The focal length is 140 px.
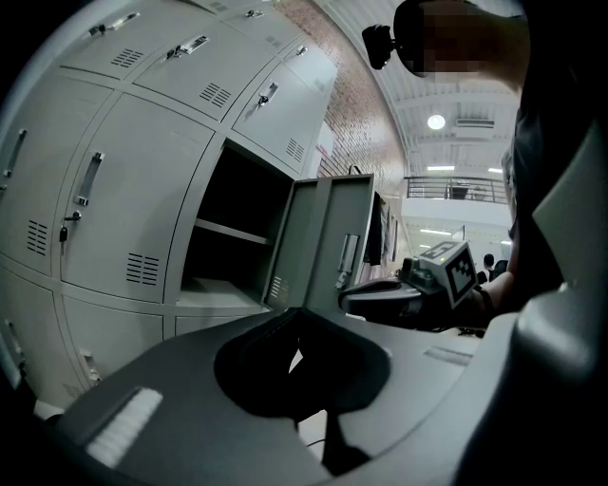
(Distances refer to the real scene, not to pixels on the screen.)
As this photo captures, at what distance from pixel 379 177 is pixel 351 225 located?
282.1 centimetres

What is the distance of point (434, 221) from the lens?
3529mm

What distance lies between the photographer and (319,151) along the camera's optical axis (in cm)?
120.4

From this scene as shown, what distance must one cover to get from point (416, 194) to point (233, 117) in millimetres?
5708

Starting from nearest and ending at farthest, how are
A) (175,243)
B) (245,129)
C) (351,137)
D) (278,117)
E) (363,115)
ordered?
(175,243), (245,129), (278,117), (351,137), (363,115)

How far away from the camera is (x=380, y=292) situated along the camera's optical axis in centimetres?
15.7

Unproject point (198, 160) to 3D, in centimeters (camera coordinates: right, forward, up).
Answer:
(-23.8, 25.1, 18.3)

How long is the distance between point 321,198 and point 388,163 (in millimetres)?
3575

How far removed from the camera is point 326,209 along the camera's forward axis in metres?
0.364

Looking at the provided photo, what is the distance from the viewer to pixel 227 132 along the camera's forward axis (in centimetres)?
28.0

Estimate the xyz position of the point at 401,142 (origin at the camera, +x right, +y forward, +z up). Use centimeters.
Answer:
(359.2, 409.7, 371.7)

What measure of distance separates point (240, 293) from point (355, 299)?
0.439 m

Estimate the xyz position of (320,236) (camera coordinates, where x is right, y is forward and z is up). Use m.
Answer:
(0.040, 0.358, 0.014)

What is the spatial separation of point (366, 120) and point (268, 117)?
8.742 ft

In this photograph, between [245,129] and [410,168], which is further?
[410,168]

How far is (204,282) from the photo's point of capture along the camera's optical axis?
446 millimetres

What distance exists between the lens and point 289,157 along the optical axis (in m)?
0.426

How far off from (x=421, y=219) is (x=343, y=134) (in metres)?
4.048

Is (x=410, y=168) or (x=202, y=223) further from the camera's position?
(x=410, y=168)

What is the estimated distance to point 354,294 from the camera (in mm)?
166

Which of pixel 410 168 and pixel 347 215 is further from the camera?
pixel 410 168

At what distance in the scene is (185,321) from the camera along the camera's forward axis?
0.262 meters

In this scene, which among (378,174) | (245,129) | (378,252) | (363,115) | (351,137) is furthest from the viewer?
(378,174)
